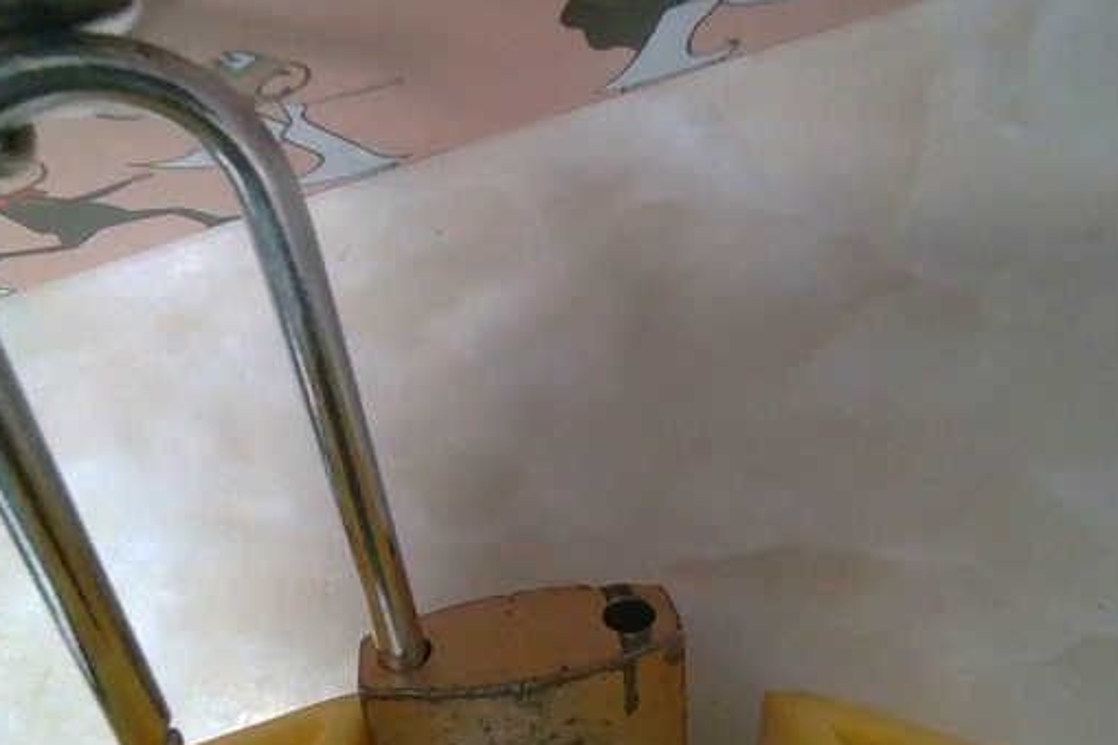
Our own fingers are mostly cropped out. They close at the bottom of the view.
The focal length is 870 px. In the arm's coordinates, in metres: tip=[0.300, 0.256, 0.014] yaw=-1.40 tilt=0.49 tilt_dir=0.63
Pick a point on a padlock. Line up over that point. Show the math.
Padlock: pixel (523, 732)
Where the gripper would land: (577, 738)
Error right in the image ~ -0.002 m
Error up in the image ~ 0.007 m
Image right, in the arm's axes = (cos(yaw), sin(yaw)) = (cos(-1.40), sin(-1.40)) = (0.170, -0.985)
Image up, in the arm's axes = (-sin(yaw), cos(yaw)) = (0.985, 0.170)
Move = error right * image right + error up * image up = -0.002 * (0.170, -0.985) + 0.007 * (0.985, 0.170) = (0.007, 0.003) m
New position = tip + move = (0.300, 0.256) + (0.007, 0.003) = (0.307, 0.259) m
Distance to move = sqrt(0.007**2 + 0.003**2) = 0.008 m
Lined up before the move (within 0.02 m)? 0.008 < 0.02, so yes
